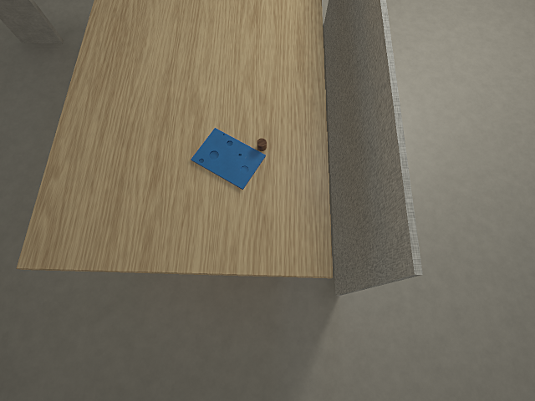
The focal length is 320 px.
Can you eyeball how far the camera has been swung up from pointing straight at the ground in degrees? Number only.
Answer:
20
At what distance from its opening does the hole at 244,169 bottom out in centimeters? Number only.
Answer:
0.3
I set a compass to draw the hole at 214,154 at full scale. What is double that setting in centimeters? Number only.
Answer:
3.4
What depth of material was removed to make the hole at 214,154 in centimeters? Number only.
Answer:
0.6
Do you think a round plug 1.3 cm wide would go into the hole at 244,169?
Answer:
Yes.
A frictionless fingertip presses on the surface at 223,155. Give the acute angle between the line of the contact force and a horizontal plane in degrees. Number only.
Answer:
89
